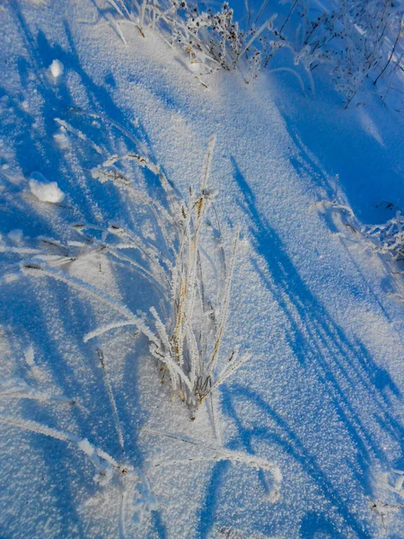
How far back from the lens is the clump of snow located at (45, 189)?
[a] 355.4 centimeters
[b] 763.3 centimeters
[c] 165.4 centimeters
[d] 77.0 centimeters
-> [d] 77.0 centimeters
how long the clump of snow located at (45, 189) in real life
[a] 9.3 centimeters
[b] 5.0 centimeters
-> [b] 5.0 centimeters
